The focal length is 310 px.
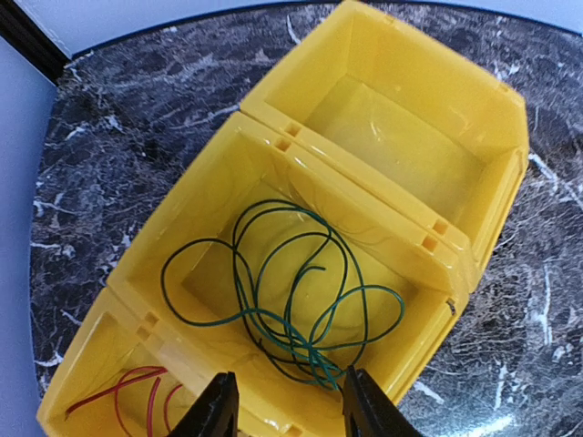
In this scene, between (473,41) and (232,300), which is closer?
(232,300)

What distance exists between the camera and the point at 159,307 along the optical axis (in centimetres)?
14.8

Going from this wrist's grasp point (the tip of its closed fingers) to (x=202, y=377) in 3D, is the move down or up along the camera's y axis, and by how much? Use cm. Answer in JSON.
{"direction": "down", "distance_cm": 2.2}

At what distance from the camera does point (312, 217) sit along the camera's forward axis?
0.720 ft

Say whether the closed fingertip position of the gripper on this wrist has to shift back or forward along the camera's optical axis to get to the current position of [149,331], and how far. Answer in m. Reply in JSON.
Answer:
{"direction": "forward", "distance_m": 0.048}

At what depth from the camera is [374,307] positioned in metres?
0.206

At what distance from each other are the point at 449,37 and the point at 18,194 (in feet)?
1.685

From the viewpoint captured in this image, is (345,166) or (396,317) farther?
(396,317)

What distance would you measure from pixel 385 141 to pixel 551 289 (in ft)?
0.649

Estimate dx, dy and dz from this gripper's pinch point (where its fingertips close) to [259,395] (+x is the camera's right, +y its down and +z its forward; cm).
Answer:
(-1.4, 2.9, 3.9)

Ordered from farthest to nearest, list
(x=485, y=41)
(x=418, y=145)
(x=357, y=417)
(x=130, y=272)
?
(x=485, y=41) → (x=418, y=145) → (x=130, y=272) → (x=357, y=417)

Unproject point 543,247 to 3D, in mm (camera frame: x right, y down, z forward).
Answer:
(225, 24, 205)

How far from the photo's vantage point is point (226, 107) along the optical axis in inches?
9.97

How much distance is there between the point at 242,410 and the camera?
0.130 m

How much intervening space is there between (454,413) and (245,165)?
0.241m

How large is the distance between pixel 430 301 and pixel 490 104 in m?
0.138

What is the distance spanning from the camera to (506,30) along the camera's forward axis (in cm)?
25.6

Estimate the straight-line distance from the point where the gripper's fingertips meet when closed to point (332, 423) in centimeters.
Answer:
8.3

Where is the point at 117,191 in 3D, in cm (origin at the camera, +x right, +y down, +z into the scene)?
(-14.5, -2.4, 24.6)

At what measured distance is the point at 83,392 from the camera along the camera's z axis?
0.161 metres

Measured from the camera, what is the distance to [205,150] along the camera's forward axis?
0.159 m

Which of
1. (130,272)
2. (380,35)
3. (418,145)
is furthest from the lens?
(418,145)

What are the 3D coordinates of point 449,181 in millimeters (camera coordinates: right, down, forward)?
(130, -30, 221)

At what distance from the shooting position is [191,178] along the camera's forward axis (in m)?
0.158

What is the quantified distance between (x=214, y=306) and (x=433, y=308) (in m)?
0.147

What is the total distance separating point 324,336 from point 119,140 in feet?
0.797
